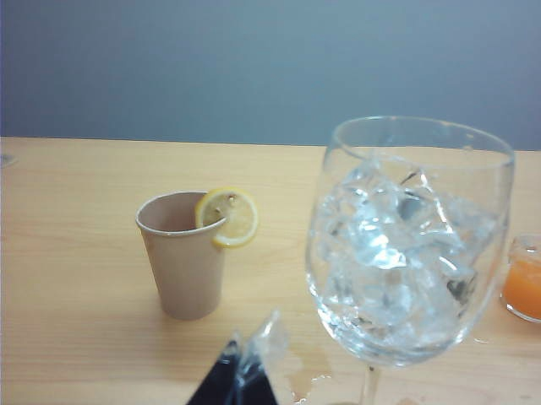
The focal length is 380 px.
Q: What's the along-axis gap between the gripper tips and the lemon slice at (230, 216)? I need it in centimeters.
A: 19.4 centimeters
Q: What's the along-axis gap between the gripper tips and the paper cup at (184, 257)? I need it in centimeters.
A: 17.0 centimeters
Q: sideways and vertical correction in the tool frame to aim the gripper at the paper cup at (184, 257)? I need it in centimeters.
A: left 6.3 centimeters and down 9.8 centimeters
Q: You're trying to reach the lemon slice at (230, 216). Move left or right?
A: left
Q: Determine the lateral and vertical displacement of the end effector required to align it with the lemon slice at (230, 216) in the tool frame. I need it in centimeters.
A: left 3.0 centimeters and down 7.6 centimeters
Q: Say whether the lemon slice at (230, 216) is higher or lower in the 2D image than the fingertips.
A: higher
